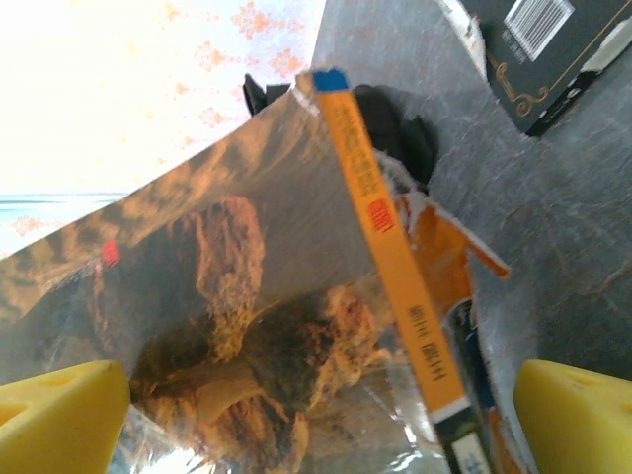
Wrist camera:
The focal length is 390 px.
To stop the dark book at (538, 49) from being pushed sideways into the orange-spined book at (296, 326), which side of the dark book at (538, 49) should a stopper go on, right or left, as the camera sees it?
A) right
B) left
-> B) left
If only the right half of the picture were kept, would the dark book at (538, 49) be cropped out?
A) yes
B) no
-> B) no
